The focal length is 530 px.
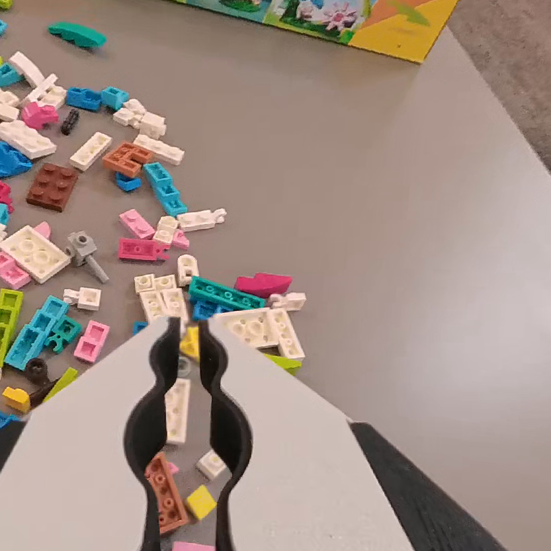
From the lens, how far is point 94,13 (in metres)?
0.333

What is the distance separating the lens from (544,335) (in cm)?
26.9

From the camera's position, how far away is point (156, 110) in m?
0.292

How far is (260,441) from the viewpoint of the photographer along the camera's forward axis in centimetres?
8.9

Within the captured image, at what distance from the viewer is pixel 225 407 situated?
0.098 meters
